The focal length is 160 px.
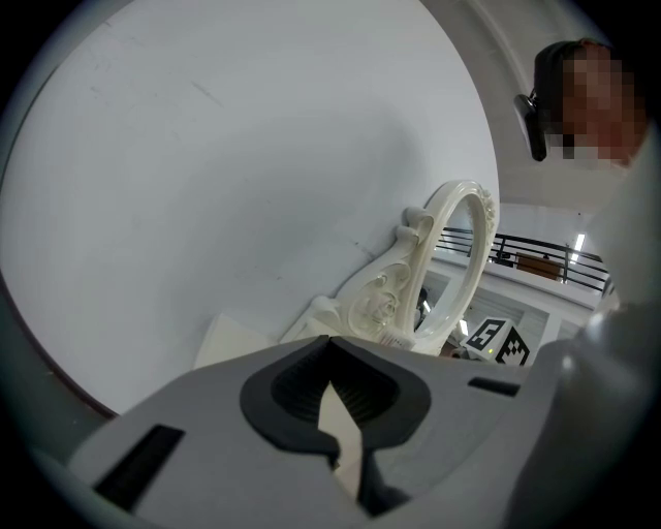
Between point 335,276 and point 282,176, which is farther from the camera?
point 335,276

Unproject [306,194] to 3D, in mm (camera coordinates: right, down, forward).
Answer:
(-39, -113, 241)

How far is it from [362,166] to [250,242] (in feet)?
0.803

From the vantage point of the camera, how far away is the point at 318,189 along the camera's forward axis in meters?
0.248

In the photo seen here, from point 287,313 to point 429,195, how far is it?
1.511ft

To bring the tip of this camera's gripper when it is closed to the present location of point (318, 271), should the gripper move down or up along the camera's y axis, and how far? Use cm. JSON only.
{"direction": "up", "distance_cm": 3.8}

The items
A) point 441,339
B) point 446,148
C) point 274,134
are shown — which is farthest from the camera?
point 441,339

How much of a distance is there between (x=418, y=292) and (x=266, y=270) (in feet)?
1.143

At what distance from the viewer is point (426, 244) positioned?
324mm

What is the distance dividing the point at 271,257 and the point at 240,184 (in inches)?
4.83

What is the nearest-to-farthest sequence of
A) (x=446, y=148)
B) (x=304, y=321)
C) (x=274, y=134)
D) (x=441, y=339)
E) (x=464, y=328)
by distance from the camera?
(x=274, y=134)
(x=304, y=321)
(x=446, y=148)
(x=441, y=339)
(x=464, y=328)

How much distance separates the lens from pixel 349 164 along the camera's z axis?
25.8 cm

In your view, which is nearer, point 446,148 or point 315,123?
point 315,123

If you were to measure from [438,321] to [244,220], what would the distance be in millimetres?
739

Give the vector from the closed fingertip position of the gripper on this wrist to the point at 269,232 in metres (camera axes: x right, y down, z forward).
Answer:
(-0.103, -0.101, 0.122)

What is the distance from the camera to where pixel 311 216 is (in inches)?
10.02

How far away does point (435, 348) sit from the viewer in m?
0.541

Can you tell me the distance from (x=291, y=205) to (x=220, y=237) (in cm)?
12.0

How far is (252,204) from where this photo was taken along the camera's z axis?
0.212 meters

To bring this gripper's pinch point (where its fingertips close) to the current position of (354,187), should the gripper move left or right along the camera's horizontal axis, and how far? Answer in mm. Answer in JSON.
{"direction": "right", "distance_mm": 39}

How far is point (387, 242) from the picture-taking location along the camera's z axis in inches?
13.40

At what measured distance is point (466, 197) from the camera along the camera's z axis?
16.49 inches

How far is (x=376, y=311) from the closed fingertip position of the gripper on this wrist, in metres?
0.211

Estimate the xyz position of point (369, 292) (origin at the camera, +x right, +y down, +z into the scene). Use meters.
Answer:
(0.078, 0.059, 0.297)

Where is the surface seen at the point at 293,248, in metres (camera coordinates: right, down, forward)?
(-0.060, -0.025, 0.255)

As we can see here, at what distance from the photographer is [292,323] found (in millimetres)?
286
